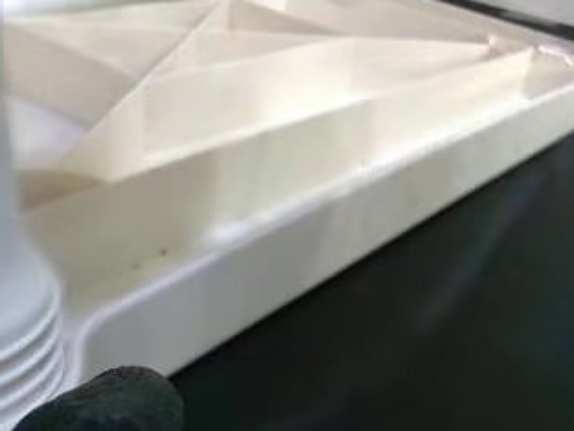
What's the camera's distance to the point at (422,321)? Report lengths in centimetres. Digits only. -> 27.4
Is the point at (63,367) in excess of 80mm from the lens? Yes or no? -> Yes.
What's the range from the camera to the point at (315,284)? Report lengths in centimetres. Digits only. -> 28.5
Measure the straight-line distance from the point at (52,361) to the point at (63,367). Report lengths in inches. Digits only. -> 0.3
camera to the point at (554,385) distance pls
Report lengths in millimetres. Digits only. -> 252
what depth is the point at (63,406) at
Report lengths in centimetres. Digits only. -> 7.9
